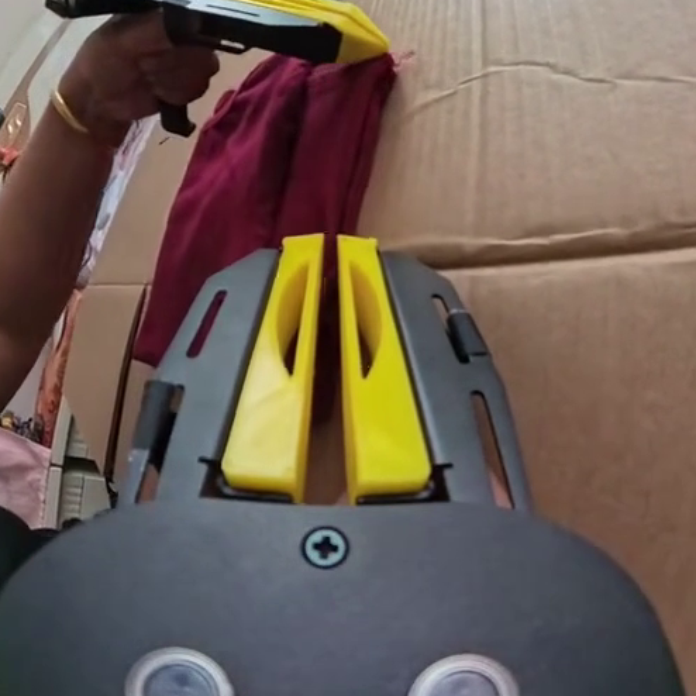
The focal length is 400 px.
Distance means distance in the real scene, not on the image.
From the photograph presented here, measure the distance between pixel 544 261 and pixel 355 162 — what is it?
0.547 ft

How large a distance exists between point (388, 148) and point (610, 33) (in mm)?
174

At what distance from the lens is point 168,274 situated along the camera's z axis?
1.425 ft

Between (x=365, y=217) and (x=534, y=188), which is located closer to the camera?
(x=534, y=188)

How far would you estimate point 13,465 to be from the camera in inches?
48.93

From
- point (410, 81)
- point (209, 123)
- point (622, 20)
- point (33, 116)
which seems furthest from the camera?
point (33, 116)

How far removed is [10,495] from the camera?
4.089 ft

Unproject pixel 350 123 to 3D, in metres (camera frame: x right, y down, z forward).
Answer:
(0.003, -0.170, 0.270)

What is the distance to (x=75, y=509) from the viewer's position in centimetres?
137.4

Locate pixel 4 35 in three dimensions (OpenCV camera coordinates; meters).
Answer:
(-1.906, -1.542, 1.162)

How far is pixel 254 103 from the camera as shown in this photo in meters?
0.37

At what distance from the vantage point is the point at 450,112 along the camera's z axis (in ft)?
0.76

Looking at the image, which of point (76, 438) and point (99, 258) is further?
point (76, 438)

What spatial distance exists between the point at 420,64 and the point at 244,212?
0.663 ft

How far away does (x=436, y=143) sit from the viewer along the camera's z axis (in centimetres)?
23.6

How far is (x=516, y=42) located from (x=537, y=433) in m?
0.24

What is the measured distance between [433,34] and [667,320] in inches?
11.22

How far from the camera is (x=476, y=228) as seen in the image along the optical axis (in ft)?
0.67

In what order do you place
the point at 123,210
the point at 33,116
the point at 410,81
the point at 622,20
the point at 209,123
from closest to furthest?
the point at 622,20 < the point at 410,81 < the point at 209,123 < the point at 123,210 < the point at 33,116

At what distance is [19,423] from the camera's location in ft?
5.06

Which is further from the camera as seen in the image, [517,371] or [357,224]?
[357,224]

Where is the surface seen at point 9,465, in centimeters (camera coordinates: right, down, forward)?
(-131.8, 56.9, 123.2)

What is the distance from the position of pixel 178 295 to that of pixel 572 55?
16.53 inches
